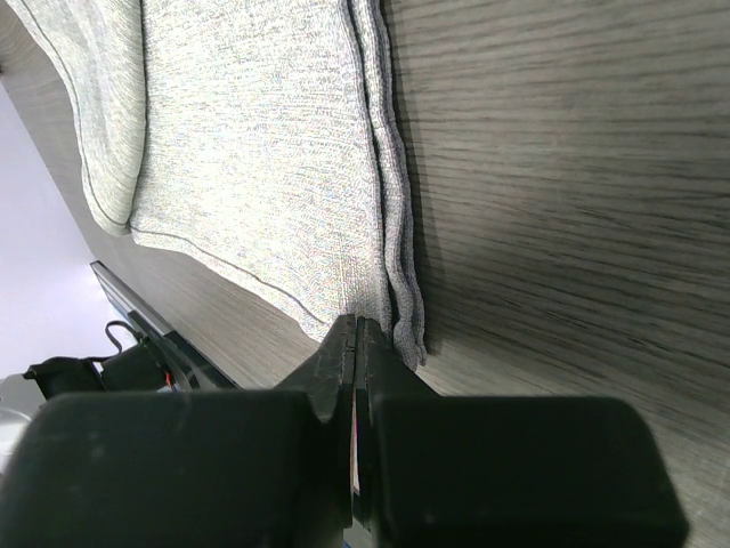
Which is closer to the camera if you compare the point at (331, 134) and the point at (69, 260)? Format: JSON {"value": "point at (331, 134)"}
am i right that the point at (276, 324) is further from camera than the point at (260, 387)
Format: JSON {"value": false}
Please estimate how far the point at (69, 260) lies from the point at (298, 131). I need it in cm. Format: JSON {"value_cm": 75.5}
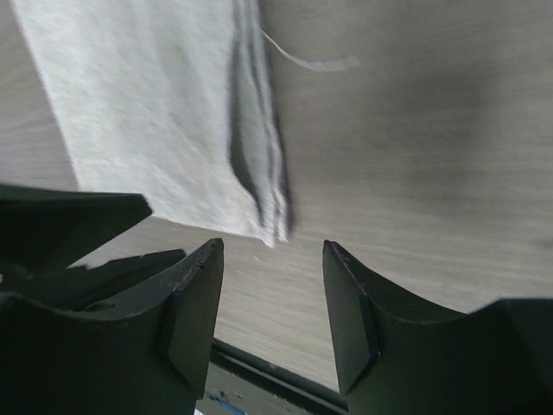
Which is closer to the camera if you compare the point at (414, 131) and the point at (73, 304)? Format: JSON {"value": "point at (73, 304)"}
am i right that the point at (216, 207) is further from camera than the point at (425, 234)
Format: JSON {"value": true}
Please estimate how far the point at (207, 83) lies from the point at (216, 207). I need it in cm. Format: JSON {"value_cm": 8.7}
